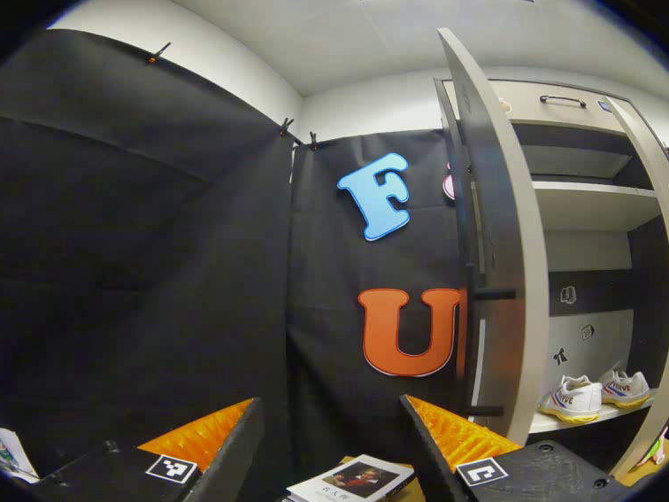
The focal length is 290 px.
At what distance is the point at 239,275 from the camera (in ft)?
2.580

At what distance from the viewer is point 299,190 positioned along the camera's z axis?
41.46 inches

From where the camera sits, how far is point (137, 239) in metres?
0.538

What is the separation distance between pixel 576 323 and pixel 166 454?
77.4 cm

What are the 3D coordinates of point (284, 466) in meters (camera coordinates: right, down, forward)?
(-0.189, 0.865, 0.720)

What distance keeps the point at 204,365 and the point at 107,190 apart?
1.808 feet

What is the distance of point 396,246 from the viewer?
2.956 ft

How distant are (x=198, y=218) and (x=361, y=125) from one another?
46.14 inches

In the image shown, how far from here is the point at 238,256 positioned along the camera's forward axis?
79.5 centimetres

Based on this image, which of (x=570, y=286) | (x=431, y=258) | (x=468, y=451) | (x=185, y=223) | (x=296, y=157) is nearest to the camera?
(x=468, y=451)

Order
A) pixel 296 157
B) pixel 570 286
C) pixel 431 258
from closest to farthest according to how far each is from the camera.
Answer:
pixel 570 286 < pixel 431 258 < pixel 296 157

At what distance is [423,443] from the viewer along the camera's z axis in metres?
0.088

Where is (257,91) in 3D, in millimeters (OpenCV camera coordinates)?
(-447, -1060, 1354)

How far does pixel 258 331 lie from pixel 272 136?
2.619ft

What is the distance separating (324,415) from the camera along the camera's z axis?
0.820 m

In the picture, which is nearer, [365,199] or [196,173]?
[196,173]

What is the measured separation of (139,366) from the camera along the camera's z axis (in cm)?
48.1

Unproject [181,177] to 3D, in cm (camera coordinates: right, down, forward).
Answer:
(-40.5, -23.1, 65.4)

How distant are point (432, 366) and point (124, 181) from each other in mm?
1004

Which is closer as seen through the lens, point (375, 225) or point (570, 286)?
point (570, 286)

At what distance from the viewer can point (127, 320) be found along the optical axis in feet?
1.608

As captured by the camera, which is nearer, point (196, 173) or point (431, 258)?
point (196, 173)

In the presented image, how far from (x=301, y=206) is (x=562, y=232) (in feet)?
2.815
